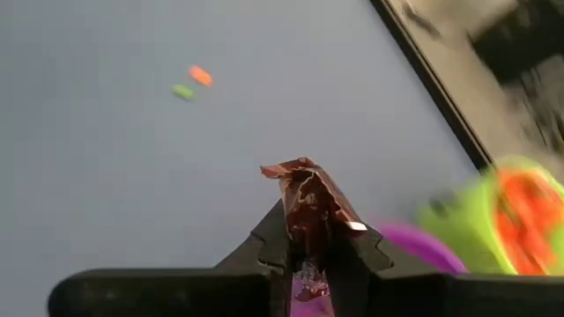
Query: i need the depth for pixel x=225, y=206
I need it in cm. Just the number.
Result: 30.6
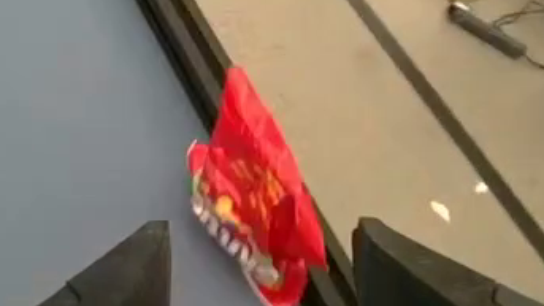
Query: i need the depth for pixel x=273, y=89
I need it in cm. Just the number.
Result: 139.9
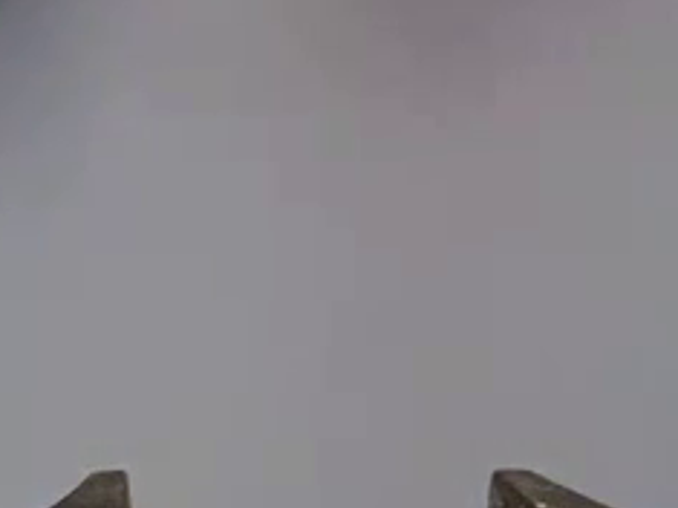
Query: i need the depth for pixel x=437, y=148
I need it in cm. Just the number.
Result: 38.7
